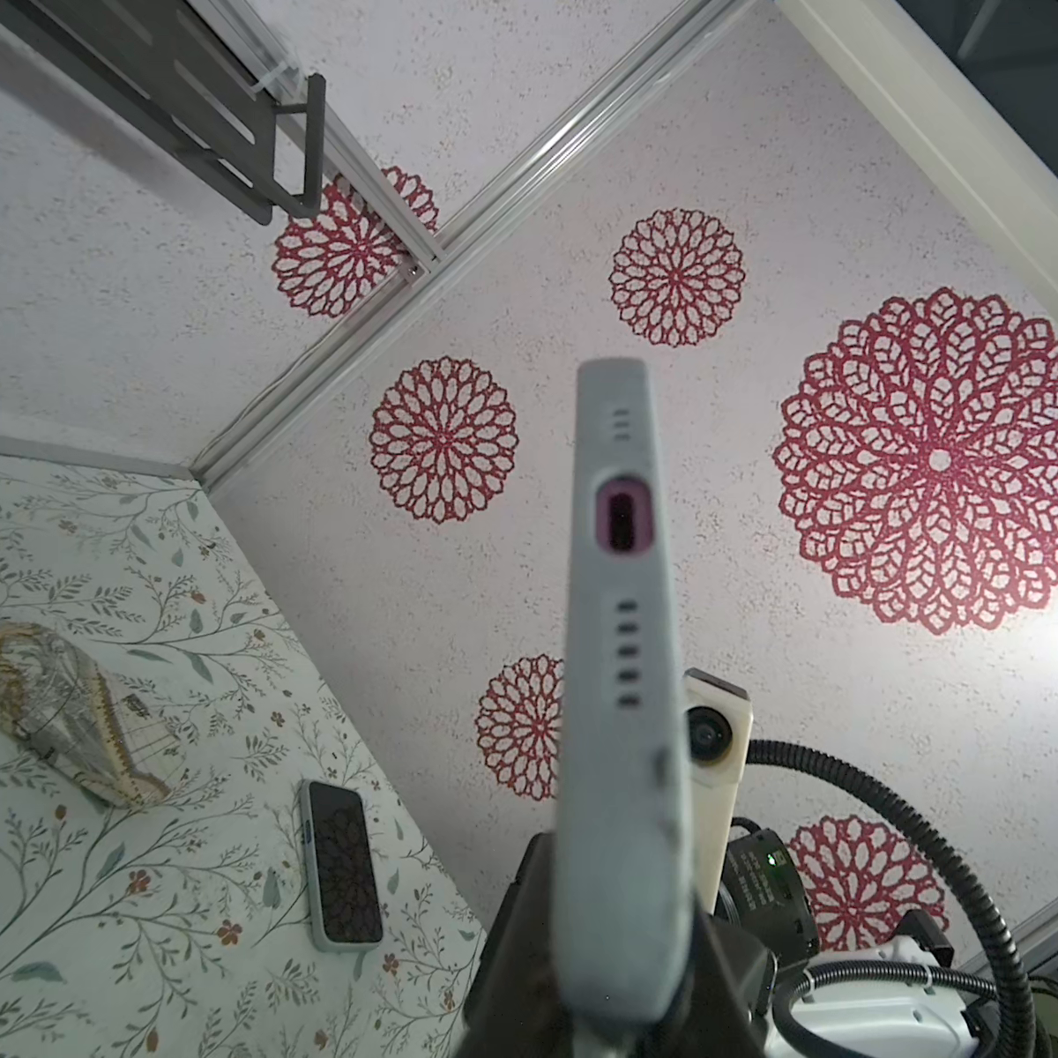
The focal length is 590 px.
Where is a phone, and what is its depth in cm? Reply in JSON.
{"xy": [347, 927], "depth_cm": 51.6}
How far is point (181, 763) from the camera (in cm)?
45.8
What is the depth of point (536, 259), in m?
0.773
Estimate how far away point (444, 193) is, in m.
0.706
